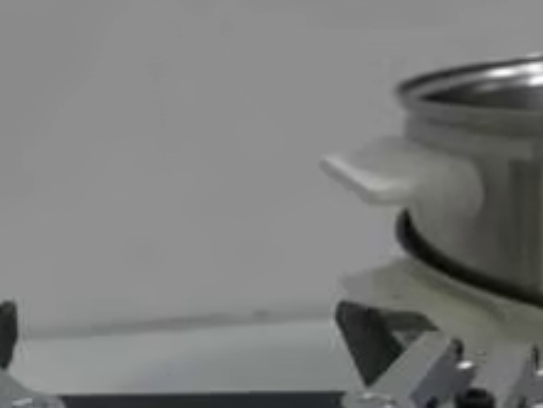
| lens-to-spot at pixel (x=70, y=357) distance (meters) | 0.683 |
| lens-to-spot at pixel (x=252, y=60) distance (meters) | 0.692 |
| lens-to-spot at pixel (x=331, y=189) distance (meters) | 0.727 |
| lens-to-spot at pixel (x=519, y=226) distance (meters) | 0.328 |
| lens-to-spot at pixel (x=470, y=33) distance (meters) | 0.705 |
| lens-to-spot at pixel (x=368, y=221) distance (meters) | 0.736 |
